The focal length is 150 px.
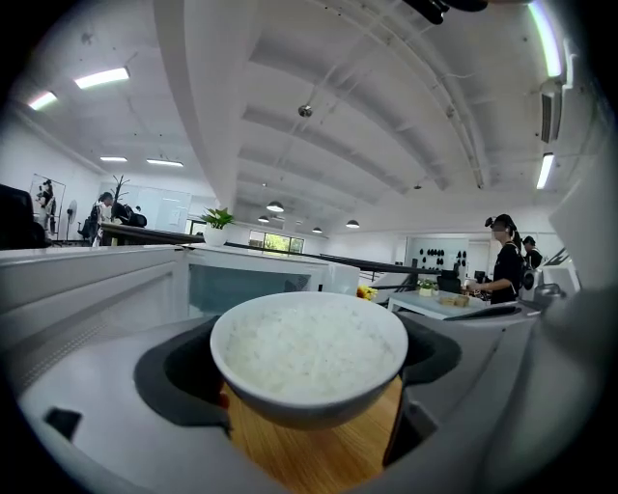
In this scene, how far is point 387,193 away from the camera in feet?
16.250

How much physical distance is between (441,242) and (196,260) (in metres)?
7.341

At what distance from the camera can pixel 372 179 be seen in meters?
4.230

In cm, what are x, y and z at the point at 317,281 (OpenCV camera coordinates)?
(1.9, 8.9, 37.6)

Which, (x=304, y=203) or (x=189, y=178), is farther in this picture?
(x=304, y=203)

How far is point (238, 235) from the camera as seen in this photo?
218.25 inches

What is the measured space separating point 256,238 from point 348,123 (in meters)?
5.020

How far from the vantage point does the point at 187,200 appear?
357.8 cm

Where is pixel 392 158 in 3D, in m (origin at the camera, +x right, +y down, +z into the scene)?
(2.115, -2.285, 3.111)

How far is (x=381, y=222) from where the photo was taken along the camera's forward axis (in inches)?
212.18

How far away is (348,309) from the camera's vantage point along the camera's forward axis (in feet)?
0.327

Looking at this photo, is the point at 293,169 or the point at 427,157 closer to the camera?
the point at 427,157

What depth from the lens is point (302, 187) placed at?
4.972 metres

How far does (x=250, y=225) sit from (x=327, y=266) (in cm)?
588.6

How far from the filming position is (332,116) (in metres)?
2.238

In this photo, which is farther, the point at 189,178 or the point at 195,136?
the point at 189,178

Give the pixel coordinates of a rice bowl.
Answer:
(310, 352)

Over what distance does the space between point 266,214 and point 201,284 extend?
5955 mm
